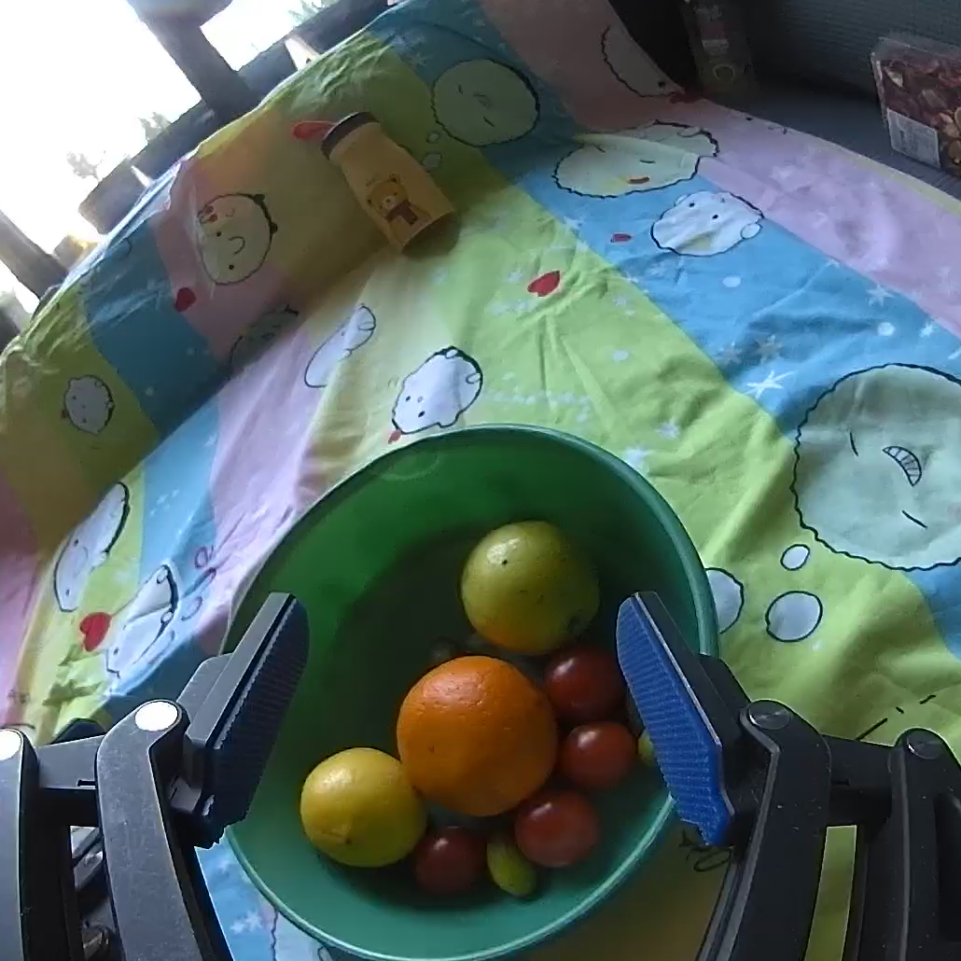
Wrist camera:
Q: Measure the width of the greenish citrus from the image.
A: Around 51 mm.
Q: Report the depth value at the greenish citrus.
A: Around 210 mm.
Q: Guess how far the lemon is from the lens.
A: Around 182 mm.
Q: Give me the direct distance from the greenish citrus near (529,586) to the lemon near (361,805).
A: Around 106 mm.
